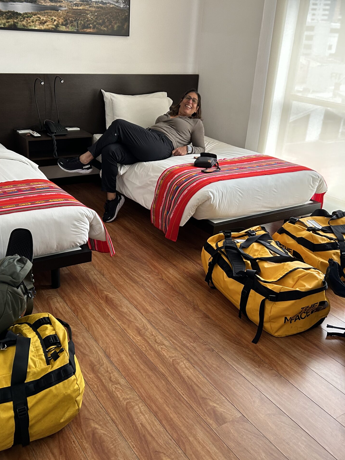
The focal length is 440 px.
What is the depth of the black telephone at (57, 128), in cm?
377.3
